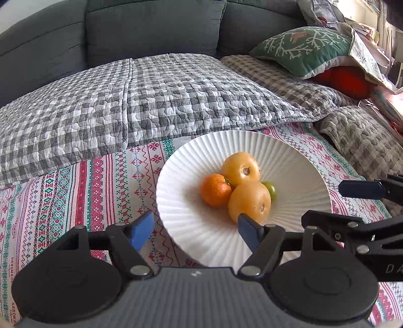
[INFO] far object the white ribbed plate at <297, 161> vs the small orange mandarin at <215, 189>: the white ribbed plate
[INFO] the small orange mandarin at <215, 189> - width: 36 mm
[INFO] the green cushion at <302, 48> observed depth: 387 mm
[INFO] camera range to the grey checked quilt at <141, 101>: 316 mm
